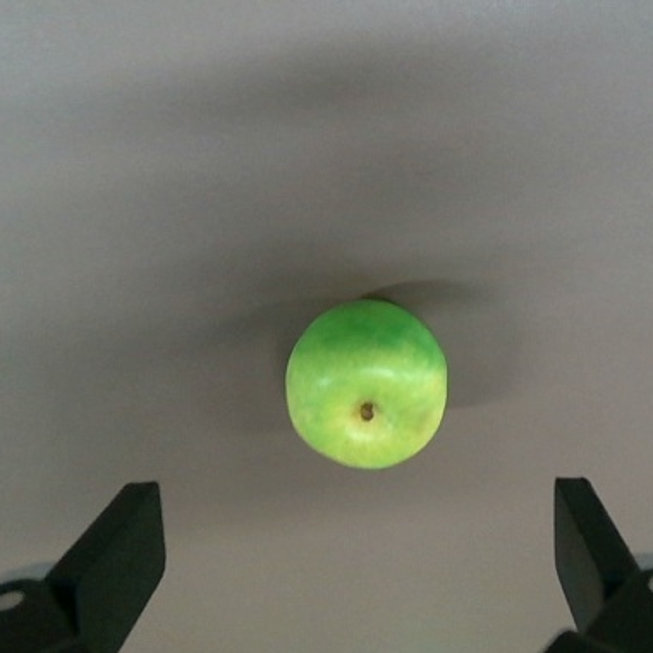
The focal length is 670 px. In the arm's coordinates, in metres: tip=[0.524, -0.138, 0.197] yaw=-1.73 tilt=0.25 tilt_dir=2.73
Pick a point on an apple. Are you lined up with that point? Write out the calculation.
Apple: at (366, 380)
Where the gripper would land: (400, 231)
Gap right in the image ≈ -0.014 m
Gap up in the image ≈ -0.056 m
Image right, in the arm's axes = (cos(yaw), sin(yaw)) = (cos(-1.73), sin(-1.73)) = (-0.159, -0.987)
Image up, in the arm's axes = (-sin(yaw), cos(yaw)) = (0.987, -0.159)
Move = gap right × image right + gap up × image up = -0.014 × (-0.159, -0.987) + (-0.056) × (0.987, -0.159) = (-0.053, 0.023) m
New position = tip + move = (0.524, -0.138) + (-0.053, 0.023) = (0.471, -0.115) m
Length of the move = √((-0.053)² + 0.023²) = 0.058 m
Lined up (within 0.02 m)? 0.058 ≥ 0.02, so no
